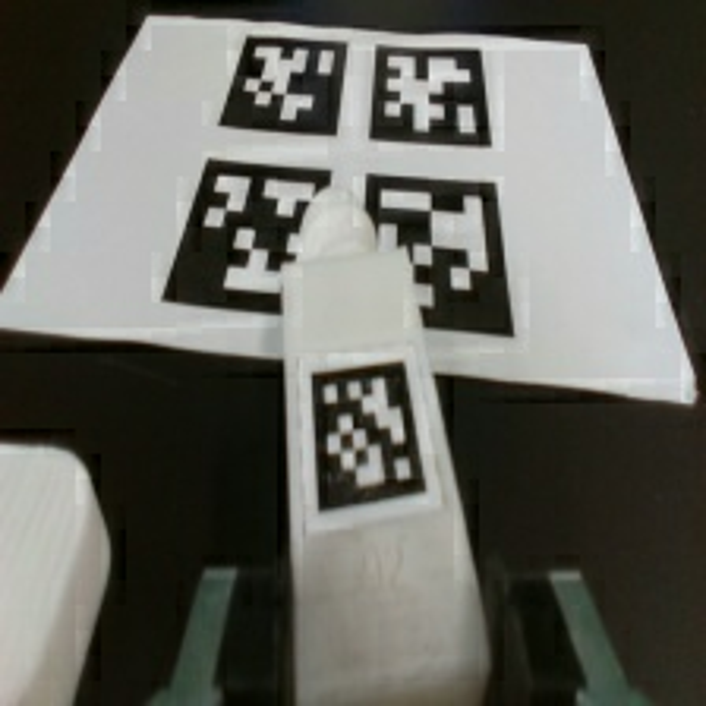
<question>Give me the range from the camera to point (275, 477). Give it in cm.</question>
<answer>Roughly 12.8 centimeters</answer>
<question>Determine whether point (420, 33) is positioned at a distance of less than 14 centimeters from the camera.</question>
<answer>No</answer>
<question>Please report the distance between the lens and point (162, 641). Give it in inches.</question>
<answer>Roughly 4.3 inches</answer>
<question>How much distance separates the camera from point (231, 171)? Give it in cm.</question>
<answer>Roughly 18.9 centimeters</answer>
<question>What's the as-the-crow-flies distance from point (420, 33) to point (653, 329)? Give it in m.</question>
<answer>Roughly 0.135 meters</answer>
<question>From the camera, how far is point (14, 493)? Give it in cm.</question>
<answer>Roughly 9.9 centimeters</answer>
